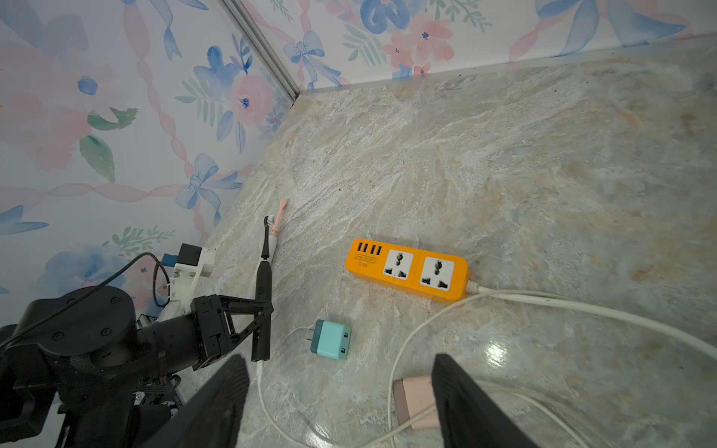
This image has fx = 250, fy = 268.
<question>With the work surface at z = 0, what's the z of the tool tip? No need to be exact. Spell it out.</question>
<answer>nine inches</answer>
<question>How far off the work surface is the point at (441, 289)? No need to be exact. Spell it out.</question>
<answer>one inch</answer>
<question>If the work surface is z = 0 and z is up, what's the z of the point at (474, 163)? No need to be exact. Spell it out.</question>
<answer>zero inches</answer>
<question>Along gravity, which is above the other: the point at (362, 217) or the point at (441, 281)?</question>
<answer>the point at (441, 281)</answer>
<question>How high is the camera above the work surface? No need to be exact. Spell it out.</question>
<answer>thirteen inches</answer>
